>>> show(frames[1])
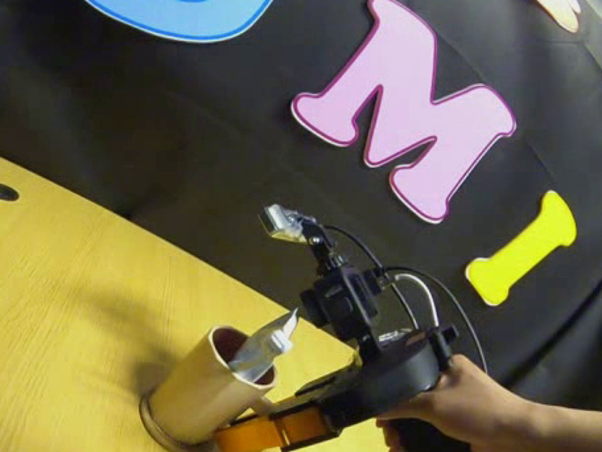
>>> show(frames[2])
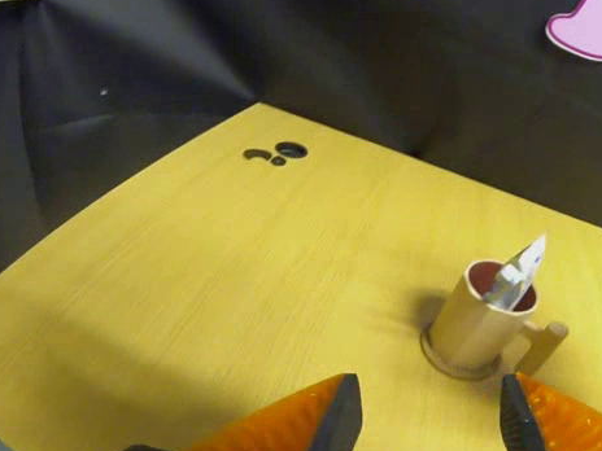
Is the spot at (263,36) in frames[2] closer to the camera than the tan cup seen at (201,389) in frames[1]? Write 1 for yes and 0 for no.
0
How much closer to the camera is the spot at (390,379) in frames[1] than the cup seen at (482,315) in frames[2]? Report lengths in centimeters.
6.5 centimeters
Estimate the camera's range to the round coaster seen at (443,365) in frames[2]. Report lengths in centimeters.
36.9 centimeters
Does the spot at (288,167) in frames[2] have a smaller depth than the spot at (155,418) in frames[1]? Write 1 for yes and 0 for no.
0
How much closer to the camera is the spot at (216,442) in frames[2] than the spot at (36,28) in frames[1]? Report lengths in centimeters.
36.3 centimeters
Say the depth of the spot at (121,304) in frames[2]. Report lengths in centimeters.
36.4 centimeters
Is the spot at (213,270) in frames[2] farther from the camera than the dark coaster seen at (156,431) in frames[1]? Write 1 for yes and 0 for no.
1
